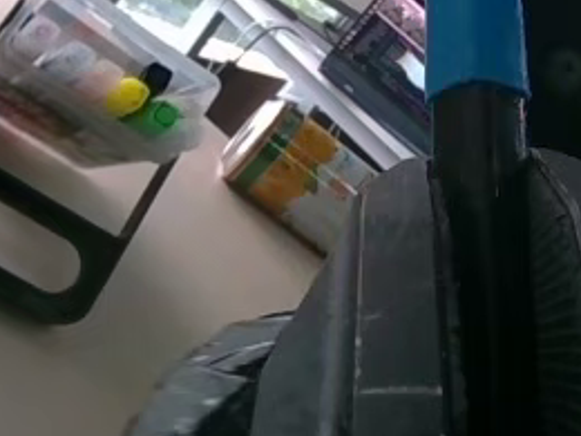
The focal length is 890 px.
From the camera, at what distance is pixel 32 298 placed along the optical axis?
326 mm

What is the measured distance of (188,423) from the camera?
0.093m

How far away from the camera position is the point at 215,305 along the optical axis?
0.444m

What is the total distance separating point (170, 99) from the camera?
0.346m

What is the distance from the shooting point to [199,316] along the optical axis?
420 mm

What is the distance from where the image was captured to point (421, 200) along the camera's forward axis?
88 mm

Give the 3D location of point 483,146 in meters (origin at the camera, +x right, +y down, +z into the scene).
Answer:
(0.020, -0.007, 0.092)

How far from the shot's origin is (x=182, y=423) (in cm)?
9.3

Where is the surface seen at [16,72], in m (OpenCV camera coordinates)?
(-0.100, -0.054, 0.333)

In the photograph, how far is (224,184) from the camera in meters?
0.637

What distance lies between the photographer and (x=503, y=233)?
0.085 meters

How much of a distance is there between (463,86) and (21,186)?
0.855 ft

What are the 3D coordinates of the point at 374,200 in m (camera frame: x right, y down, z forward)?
(0.008, -0.002, 0.090)

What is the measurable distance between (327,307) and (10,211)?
1.041 ft
